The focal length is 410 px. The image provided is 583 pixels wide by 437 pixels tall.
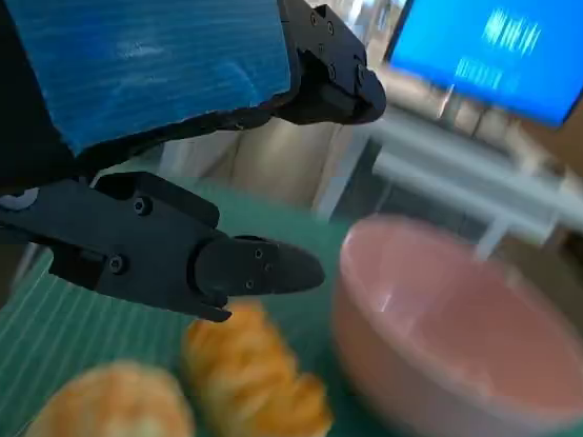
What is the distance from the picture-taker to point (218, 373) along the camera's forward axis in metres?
0.23

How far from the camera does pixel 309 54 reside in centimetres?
9.9

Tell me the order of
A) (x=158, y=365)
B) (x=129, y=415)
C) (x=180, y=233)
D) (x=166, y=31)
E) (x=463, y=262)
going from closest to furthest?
1. (x=166, y=31)
2. (x=180, y=233)
3. (x=129, y=415)
4. (x=158, y=365)
5. (x=463, y=262)

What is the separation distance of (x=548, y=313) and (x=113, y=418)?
344 mm

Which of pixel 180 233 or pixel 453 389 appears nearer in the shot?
pixel 180 233

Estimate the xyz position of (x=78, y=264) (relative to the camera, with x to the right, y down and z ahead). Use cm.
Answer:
(-4.1, 0.9, 8.0)

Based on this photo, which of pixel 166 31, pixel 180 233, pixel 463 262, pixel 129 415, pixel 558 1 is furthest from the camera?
pixel 558 1

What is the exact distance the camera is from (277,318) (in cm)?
34.8

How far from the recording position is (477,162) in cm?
100.8

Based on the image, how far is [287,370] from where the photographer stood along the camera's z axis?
241 mm

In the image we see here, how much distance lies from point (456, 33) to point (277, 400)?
36.08 inches

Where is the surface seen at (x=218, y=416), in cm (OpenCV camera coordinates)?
(-4.1, 11.0, 23.1)

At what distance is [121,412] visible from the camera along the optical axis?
0.18 metres

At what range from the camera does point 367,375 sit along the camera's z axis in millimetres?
270

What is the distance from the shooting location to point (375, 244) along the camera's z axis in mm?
371

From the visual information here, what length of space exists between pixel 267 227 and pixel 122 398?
292 millimetres

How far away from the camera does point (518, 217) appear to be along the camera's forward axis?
1066 millimetres

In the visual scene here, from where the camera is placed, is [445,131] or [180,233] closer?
[180,233]

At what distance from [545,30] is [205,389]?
40.68 inches

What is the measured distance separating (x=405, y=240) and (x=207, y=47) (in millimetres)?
351

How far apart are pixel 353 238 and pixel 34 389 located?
0.768 feet

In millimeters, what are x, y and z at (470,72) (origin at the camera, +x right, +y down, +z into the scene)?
(415, -339, 936)

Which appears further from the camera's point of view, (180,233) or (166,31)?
(180,233)
